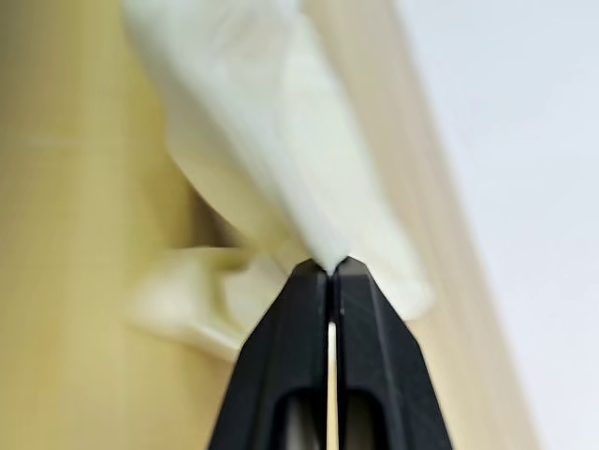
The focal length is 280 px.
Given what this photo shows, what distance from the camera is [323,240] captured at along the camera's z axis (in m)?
0.083

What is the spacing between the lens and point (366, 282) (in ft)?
0.235

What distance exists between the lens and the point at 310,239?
8.4cm

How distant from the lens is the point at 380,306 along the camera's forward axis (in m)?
0.066

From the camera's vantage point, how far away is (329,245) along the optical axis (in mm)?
82

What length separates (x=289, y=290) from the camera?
0.233 feet

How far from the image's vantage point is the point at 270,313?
0.067 metres

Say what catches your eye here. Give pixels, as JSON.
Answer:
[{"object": "cloth", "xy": [272, 151]}]

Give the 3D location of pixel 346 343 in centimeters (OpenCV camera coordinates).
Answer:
(0.9, 2.2, 5.9)

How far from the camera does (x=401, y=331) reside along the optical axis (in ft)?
0.203

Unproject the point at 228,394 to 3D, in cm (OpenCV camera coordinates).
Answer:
(-1.5, 3.1, 5.6)
